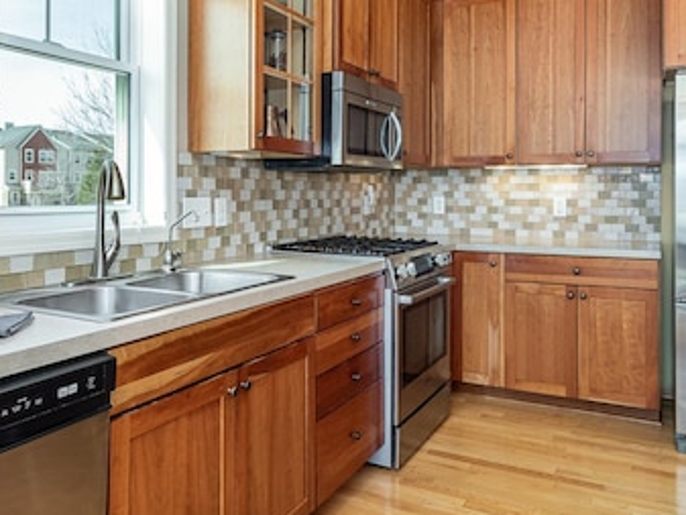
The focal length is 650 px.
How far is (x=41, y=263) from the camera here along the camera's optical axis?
1.90 meters

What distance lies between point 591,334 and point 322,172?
1684 mm

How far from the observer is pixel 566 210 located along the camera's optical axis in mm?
4040

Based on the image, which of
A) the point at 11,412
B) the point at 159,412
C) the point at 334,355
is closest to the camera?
the point at 11,412

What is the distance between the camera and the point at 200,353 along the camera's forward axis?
65.5 inches

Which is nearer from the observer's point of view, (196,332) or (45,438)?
(45,438)

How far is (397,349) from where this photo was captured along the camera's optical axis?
2867 millimetres

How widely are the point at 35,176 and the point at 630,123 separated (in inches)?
120

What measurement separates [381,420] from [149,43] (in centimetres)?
182

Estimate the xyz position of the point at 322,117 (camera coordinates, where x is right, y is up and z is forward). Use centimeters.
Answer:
(-9, 62, 280)

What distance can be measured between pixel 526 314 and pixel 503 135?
106 centimetres

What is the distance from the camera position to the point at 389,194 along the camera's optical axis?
444 cm

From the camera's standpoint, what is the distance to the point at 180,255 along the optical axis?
7.57ft

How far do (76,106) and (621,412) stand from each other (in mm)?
3158

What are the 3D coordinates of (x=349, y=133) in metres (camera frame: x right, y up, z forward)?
(0.02, 0.56, 2.87)

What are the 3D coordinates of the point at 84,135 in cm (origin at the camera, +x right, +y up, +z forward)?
(-91, 43, 220)

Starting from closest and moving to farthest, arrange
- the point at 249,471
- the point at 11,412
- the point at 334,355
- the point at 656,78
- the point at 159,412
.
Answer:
the point at 11,412 < the point at 159,412 < the point at 249,471 < the point at 334,355 < the point at 656,78

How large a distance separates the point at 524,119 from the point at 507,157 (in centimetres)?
24

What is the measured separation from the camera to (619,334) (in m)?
3.55

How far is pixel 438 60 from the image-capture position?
3988 millimetres

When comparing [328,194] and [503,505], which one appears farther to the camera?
[328,194]

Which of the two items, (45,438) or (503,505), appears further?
(503,505)

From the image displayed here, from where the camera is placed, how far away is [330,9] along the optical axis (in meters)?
2.76
